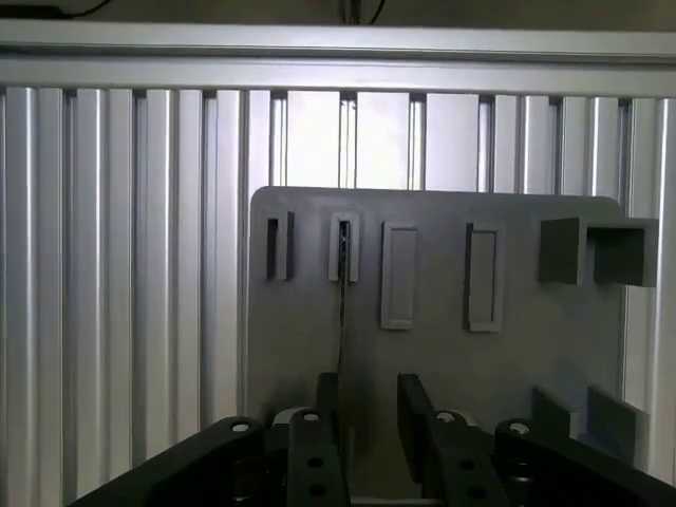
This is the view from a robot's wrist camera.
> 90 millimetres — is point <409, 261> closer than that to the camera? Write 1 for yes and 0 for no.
0
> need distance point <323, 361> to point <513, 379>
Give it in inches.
4.2
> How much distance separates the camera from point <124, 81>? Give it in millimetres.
236
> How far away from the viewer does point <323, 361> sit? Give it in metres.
0.230
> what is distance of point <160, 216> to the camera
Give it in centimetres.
23.7
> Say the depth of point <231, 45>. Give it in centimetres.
23.4
